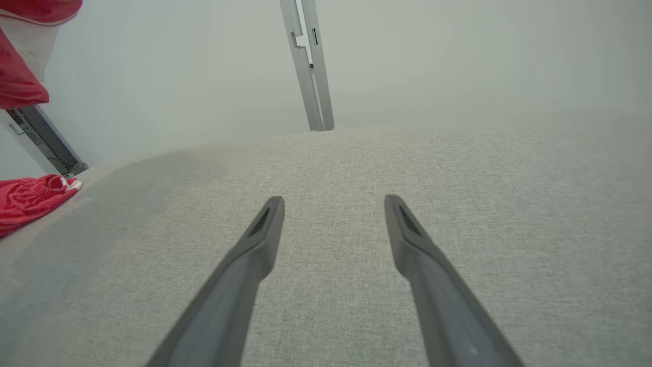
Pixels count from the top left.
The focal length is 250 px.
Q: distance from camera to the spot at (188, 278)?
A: about 22.1 cm
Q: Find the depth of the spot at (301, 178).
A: about 31.2 cm
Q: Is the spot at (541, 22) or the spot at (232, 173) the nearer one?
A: the spot at (232, 173)
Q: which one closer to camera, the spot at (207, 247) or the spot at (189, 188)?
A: the spot at (207, 247)
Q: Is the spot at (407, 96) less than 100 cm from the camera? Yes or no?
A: yes
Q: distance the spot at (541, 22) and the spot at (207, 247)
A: about 78.4 cm
